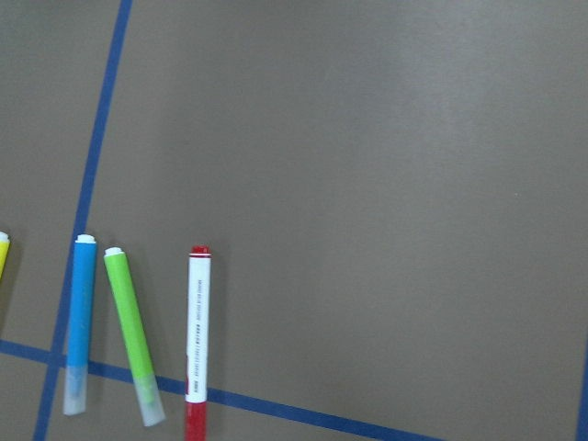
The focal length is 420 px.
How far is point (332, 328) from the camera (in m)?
0.305
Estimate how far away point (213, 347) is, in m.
0.308
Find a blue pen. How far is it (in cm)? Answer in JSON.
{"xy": [84, 248], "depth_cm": 31.5}
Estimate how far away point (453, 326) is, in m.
0.301
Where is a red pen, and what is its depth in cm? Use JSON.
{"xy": [198, 268], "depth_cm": 30.2}
